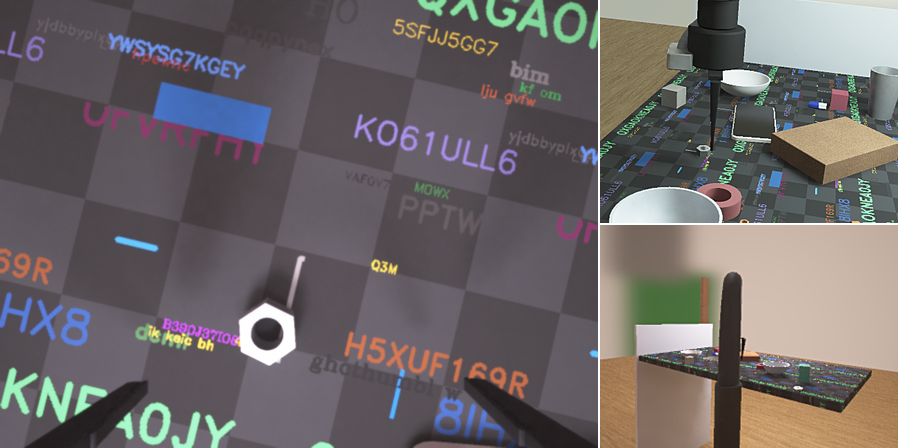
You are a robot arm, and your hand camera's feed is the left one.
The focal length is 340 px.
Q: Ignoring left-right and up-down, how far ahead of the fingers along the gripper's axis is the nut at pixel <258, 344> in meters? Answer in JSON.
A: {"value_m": 0.020}
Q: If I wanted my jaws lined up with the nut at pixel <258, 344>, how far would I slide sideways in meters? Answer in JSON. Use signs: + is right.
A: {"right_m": -0.017}
